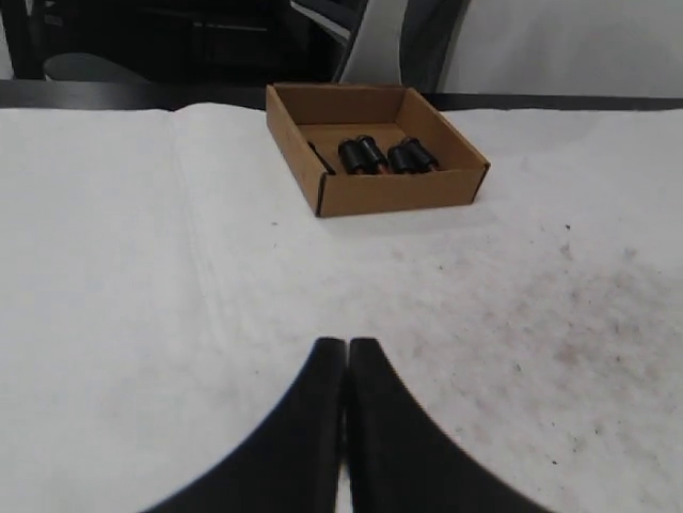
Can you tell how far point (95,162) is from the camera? 41.2 cm, roughly.
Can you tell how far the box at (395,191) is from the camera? 42.1 cm, roughly.
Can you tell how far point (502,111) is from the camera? 65.3 cm, roughly.
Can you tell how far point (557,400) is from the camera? 30.9 cm, roughly.
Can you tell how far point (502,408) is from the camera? 29.7 cm, roughly.
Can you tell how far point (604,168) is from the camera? 57.7 cm, roughly.
